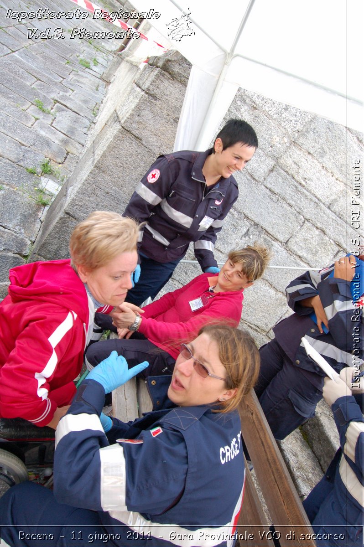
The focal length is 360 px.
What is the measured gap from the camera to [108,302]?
5.41 ft

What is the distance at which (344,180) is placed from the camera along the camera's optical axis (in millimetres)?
3586

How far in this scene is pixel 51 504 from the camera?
4.63 feet

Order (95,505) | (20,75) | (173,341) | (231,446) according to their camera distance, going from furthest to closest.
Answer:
(20,75)
(173,341)
(231,446)
(95,505)

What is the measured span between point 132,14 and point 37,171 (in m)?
2.37

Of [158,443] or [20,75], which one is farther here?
[20,75]

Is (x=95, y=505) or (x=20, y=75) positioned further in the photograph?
(x=20, y=75)

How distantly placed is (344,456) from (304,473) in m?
1.33

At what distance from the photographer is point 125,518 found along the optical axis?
4.01 ft

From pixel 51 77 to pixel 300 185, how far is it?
18.2 feet

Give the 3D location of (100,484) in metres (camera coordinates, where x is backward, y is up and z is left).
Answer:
(-1.08, -0.64, 0.25)

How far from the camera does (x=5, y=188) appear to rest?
374 cm

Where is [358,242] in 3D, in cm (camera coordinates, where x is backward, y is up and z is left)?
(-342, 30, -170)

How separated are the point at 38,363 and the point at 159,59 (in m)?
2.61

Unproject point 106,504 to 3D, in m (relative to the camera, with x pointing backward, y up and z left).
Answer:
(-1.09, -0.71, 0.23)

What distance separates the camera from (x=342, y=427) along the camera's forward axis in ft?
5.46

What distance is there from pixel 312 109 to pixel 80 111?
510cm

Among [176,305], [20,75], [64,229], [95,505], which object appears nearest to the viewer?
[95,505]

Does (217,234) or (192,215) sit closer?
(192,215)

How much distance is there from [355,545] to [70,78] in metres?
8.32

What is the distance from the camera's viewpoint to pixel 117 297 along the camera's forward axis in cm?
167

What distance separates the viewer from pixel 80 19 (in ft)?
38.3

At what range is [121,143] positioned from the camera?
291 cm
